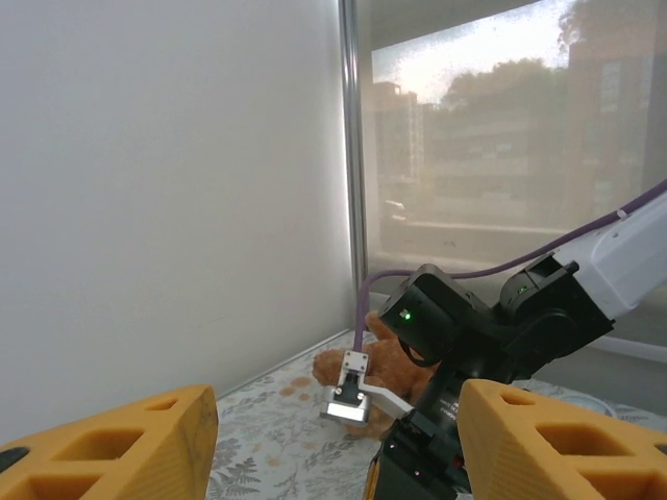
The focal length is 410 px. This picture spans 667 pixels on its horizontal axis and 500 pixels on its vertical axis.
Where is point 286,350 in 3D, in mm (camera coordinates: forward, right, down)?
(947, -99, 232)

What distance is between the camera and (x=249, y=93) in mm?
804

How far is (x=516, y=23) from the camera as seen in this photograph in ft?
2.47

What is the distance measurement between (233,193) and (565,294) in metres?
0.63

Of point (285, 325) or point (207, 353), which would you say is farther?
point (285, 325)

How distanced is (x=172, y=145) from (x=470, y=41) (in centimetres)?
60.9

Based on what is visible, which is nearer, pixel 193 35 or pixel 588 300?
pixel 588 300

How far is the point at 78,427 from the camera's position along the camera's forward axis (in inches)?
2.86

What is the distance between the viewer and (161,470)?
6.6cm

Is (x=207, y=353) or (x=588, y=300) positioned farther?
(x=207, y=353)

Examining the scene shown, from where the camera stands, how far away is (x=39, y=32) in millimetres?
553

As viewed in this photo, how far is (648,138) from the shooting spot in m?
0.67

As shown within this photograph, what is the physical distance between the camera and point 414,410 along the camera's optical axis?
0.31 meters

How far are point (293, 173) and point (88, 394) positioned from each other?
1.853 ft

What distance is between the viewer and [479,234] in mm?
887

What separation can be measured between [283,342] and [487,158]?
1.948 ft

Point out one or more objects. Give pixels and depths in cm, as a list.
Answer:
- brown teddy bear (390, 367): 69.8 cm

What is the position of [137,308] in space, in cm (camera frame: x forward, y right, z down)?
(69.0, -32.4, 9.9)
